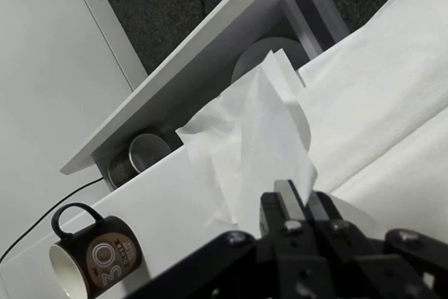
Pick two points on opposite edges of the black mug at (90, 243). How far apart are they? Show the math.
True size ~ 11.1 cm
Endpoints: (53, 269), (123, 221)
Size in the image = sqrt((123 - 53)**2 + (269 - 221)**2) = 85 px
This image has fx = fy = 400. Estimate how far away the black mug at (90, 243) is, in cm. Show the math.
Distance from the camera = focal length * true size / size in the image = 400 * 11.1 / 85 = 52.2 cm
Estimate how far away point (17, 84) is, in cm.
140.3
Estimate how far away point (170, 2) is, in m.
1.587
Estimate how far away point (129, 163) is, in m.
0.706
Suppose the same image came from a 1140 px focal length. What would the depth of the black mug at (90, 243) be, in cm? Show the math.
Distance from the camera = focal length * true size / size in the image = 1140 * 11.1 / 85 = 148.9 cm
